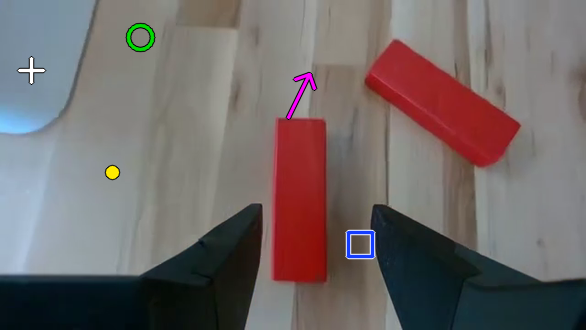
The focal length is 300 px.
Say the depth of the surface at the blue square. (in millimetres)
146
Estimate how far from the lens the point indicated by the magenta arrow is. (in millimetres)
164
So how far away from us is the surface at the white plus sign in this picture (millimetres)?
164
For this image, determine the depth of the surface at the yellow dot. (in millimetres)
155
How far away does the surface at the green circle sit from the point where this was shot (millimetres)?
170
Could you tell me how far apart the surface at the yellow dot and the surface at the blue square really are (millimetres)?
133
